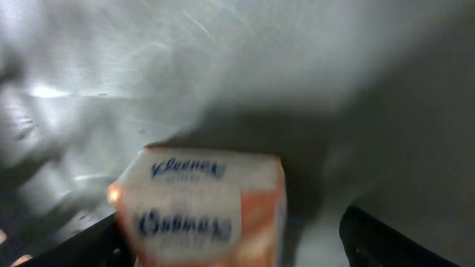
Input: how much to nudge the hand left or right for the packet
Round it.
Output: left: 1 cm
